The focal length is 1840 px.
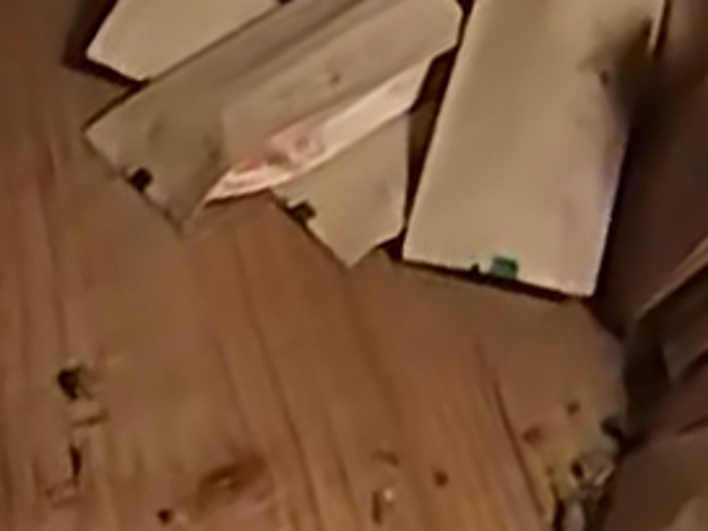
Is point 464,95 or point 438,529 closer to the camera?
point 438,529

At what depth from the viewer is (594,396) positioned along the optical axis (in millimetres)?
478

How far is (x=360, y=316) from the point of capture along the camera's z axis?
488 mm

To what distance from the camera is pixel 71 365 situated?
1.501 ft

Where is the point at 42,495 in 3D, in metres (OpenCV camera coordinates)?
(-0.072, 0.054, 0.424)

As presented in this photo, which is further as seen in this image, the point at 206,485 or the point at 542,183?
the point at 542,183

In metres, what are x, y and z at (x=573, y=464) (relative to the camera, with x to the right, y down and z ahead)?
(0.053, 0.048, 0.457)

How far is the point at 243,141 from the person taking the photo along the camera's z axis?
514 mm

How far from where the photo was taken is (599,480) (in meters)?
0.454

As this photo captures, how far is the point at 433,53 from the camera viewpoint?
53.7 cm

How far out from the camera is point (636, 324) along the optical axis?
1.596ft

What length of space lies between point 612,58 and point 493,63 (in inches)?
1.33

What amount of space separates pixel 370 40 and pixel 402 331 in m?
0.097

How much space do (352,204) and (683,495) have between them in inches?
5.32

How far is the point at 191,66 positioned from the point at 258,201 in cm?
5.6

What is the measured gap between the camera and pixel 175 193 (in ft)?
1.675

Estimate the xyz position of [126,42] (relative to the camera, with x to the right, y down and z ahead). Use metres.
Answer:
(-0.068, -0.067, 0.549)

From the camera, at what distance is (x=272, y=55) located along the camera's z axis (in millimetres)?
537

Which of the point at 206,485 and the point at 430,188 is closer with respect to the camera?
the point at 206,485

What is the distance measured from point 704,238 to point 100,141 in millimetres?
169

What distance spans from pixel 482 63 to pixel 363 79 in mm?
35
